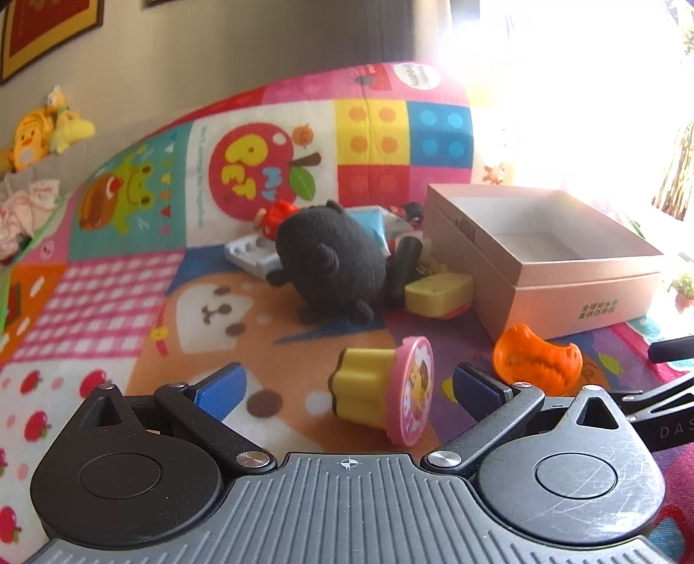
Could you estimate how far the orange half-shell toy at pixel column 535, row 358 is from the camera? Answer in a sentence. It's about 18.1 cm away.
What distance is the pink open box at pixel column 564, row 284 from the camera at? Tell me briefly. Estimated at 18.9 cm.
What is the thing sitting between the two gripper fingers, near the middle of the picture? A yellow toy with a round pink-rimmed face
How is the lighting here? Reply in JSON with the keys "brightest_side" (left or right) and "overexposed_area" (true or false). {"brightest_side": "right", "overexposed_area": true}
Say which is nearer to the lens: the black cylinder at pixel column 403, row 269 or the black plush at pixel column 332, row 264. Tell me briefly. The black plush.
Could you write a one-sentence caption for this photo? A robotic gripper reaches toward a few toys and an open box on a brightly patterned cartoon mat.
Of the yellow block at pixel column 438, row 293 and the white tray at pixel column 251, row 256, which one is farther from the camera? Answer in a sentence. The white tray, it's more distant.
